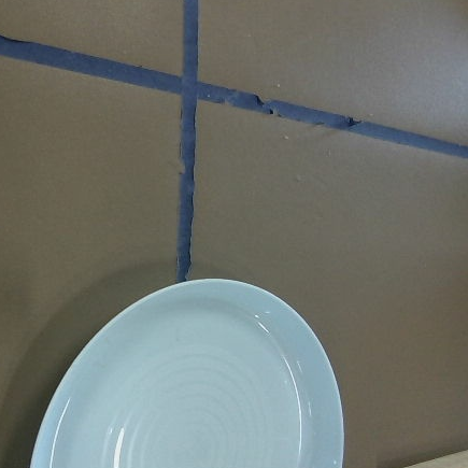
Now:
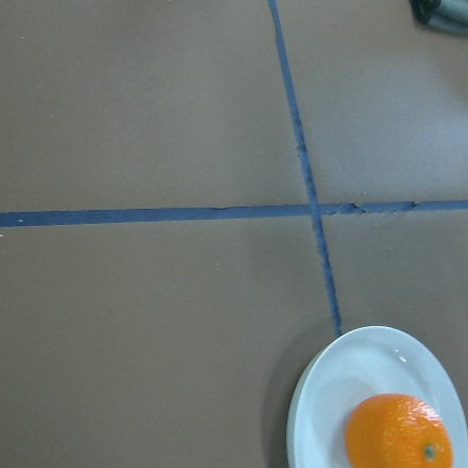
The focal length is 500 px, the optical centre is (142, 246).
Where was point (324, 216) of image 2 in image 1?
[202, 102]
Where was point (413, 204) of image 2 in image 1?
[351, 122]
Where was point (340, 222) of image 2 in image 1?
[228, 117]
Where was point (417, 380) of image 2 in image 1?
[291, 371]
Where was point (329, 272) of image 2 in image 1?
[190, 189]
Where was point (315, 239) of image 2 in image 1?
[178, 133]
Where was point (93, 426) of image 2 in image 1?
out of view
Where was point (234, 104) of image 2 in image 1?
out of view
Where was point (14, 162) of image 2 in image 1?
out of view
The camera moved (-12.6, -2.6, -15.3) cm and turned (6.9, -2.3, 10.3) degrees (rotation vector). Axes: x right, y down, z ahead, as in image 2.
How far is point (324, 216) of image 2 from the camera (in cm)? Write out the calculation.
Same point in image 1: (202, 102)
Lens distortion: small
With the camera's turn undone = (202, 102) rotated by (-6.9, 2.3, -10.3) degrees = (200, 155)
Shift in x = 200 - 324 = -124 px
Pixels from centre = 200 - 142 = 58 px
Depth = (focal length * move right - pixels from centre * move ahead) / shift = (500 * (-12.6) - 58 * (-15.3)) / (-124) = (-6300 - (-887.4)) / (-124) = -5412.6 / (-124) = 43.7 cm
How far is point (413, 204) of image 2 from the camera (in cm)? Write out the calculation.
Same point in image 1: (351, 122)
Lens distortion: small
With the camera's turn undone = (351, 122) rotated by (-6.9, 2.3, -10.3) degrees = (349, 146)
Shift in x = 349 - 413 = -64 px
Pixels from centre = 349 - 142 = 207 px
Depth = (focal length * move right - pixels from centre * move ahead) / shift = (500 * (-12.6) - 207 * (-15.3)) / (-64) = (-6300 - (-3167.1)) / (-64) = -3132.9 / (-64) = 49.0 cm
